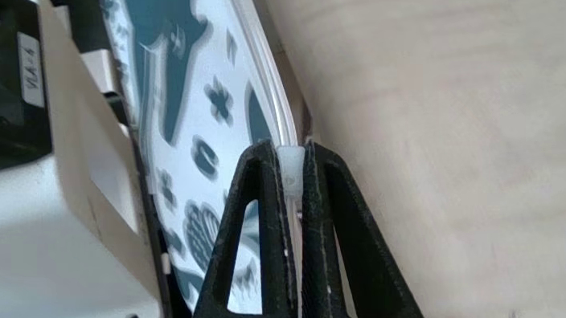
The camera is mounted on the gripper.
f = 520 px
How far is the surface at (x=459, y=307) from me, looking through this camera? 26.9 cm
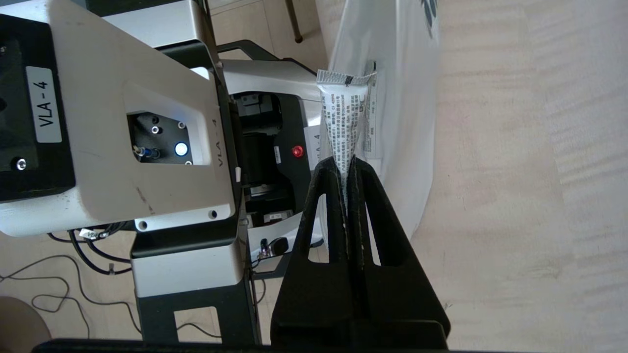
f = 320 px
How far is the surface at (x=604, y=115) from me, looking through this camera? 19.8 cm
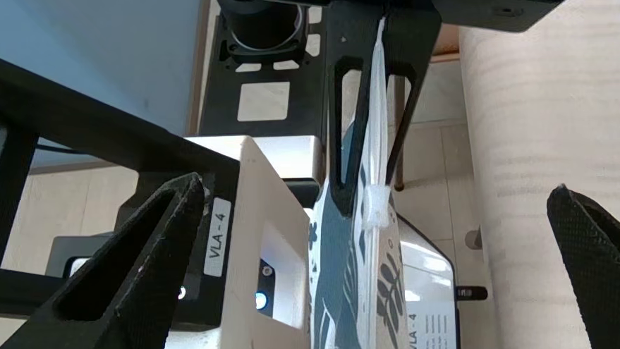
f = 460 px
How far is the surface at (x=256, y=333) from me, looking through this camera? 27.8 cm
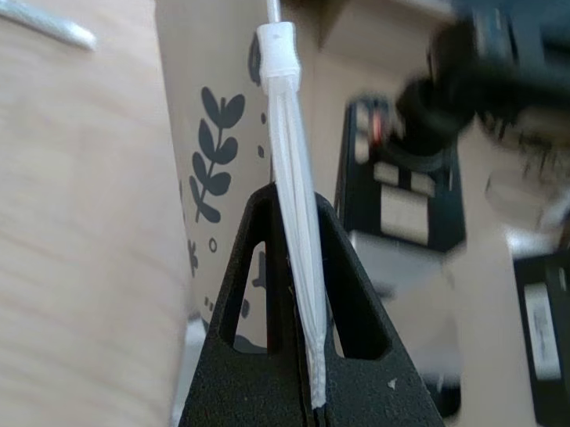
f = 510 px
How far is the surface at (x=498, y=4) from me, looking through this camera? 132.2 cm
